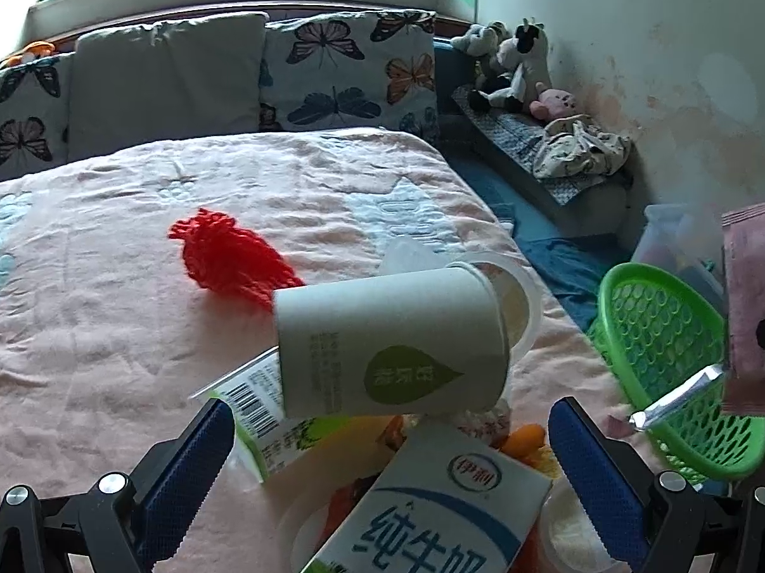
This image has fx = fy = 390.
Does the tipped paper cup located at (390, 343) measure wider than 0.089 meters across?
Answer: No
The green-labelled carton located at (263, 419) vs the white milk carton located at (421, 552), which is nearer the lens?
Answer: The white milk carton
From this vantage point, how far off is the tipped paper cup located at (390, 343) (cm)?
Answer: ~13.7 centimeters
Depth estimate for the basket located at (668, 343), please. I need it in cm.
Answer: ~42.0 centimeters
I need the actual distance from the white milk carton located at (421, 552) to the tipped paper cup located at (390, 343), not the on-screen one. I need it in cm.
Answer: ~8.0 centimeters
